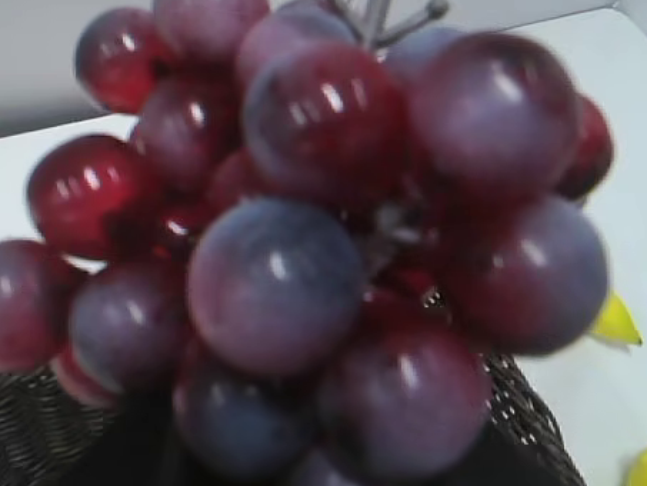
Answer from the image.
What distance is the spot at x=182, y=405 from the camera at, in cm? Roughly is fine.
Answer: Somewhere near 9 cm.
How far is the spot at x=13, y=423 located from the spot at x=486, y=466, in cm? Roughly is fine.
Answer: Roughly 29 cm in a straight line.
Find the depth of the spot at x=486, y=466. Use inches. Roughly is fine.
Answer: Around 3 in.
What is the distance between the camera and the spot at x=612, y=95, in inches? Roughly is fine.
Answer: 27 in, roughly.
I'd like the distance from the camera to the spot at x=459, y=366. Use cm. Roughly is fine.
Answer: Looks like 8 cm.
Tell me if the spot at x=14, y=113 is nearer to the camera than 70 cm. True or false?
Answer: true
